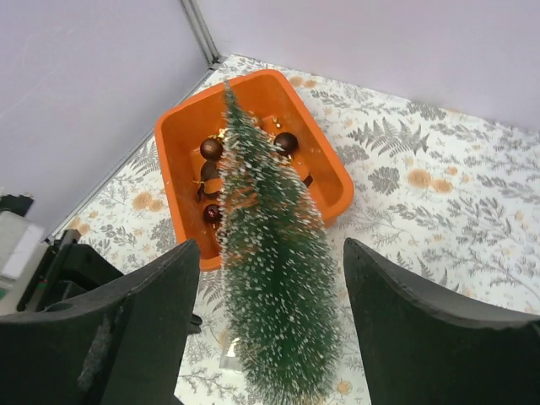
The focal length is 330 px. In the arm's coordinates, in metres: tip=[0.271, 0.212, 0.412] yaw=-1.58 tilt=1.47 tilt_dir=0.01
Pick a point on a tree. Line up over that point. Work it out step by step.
Tree: pixel (278, 263)
Spot straight below the gripper: (339, 372)
Error right in the image ≈ -0.017 m
Error up in the image ≈ 0.037 m
Image right, in the arm's axes = (cos(yaw), sin(yaw)) = (cos(-1.58), sin(-1.58)) = (-0.009, -1.000)
Image up, in the arm's axes = (-sin(yaw), cos(yaw)) = (1.000, -0.009)
Move = error right × image right + error up × image up = -0.017 × (-0.009, -1.000) + 0.037 × (1.000, -0.009) = (0.037, 0.017) m
New position = tip + move = (0.271, 0.212) + (0.037, 0.017) = (0.308, 0.229) m
Distance to move = √(0.037² + 0.017²) = 0.041 m
Lined up to begin with (within 0.02 m)? 0.041 ≥ 0.02, so no
